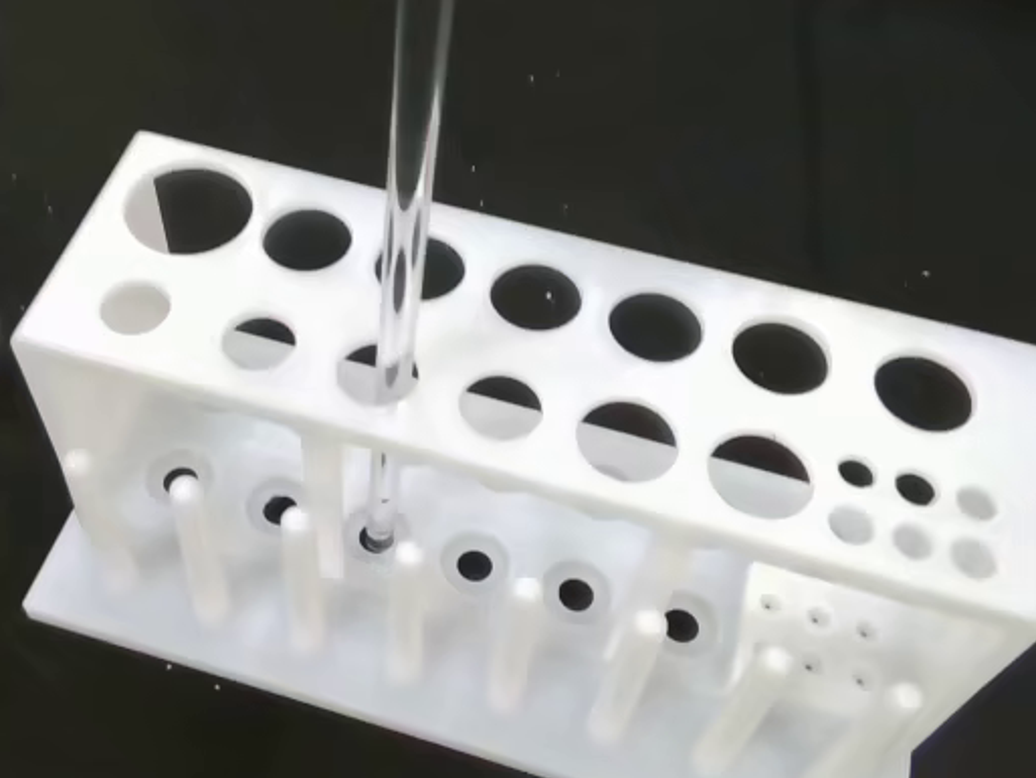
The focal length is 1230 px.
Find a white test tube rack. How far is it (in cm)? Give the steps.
Position in the image: (637, 595)
Endpoints: (464, 749), (585, 242)
Size in the image = √((585 − 464)² + (749 − 242)²) = 521 px
True size ≈ 13.1 cm
Depth = focal length × true size / size in the image = 1230 × 13.1 / 521 = 30.9 cm
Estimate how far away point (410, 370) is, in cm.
26.7
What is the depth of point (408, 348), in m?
0.258
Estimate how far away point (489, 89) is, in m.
0.452
